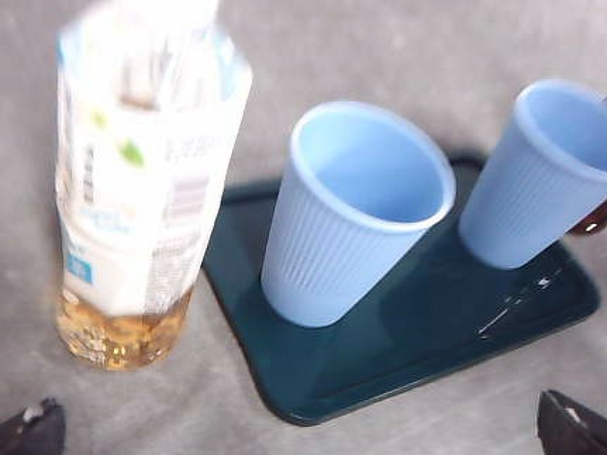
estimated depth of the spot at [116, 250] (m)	0.244
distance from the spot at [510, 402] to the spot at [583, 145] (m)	0.175
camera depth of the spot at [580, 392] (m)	0.400
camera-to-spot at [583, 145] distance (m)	0.423
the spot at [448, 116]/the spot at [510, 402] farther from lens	spot at [448, 116]
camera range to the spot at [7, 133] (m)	0.393
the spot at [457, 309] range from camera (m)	0.408
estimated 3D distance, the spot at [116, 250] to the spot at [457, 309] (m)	0.240
